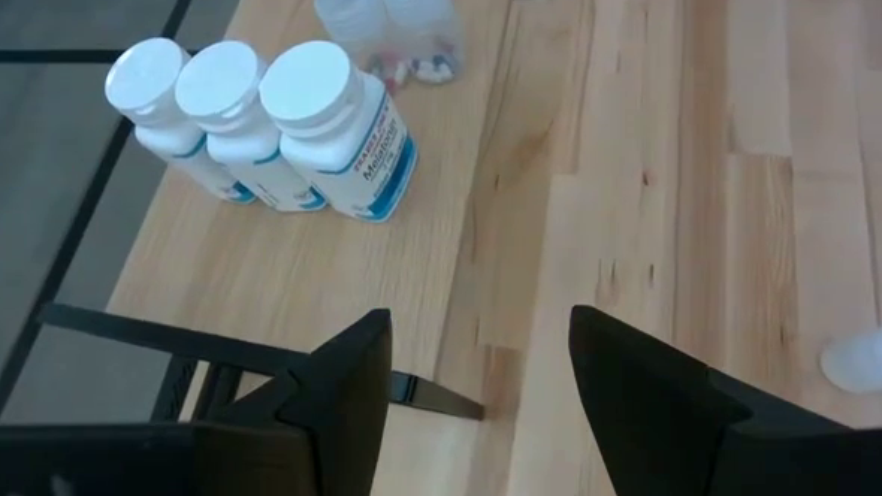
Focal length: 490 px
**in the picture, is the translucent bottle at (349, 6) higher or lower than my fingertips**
higher

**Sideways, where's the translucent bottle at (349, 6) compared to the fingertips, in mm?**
left by 54

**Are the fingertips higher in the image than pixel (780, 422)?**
yes

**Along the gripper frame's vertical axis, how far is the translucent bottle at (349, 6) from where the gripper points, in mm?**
up by 86

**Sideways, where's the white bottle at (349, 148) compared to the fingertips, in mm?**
left by 46

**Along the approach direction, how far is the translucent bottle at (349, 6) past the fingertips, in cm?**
17.2

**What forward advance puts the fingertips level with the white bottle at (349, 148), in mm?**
105

